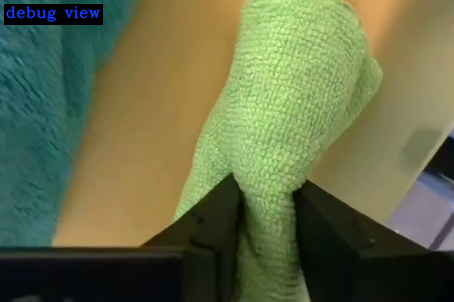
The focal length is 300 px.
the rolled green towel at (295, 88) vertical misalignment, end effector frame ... up by 4 cm
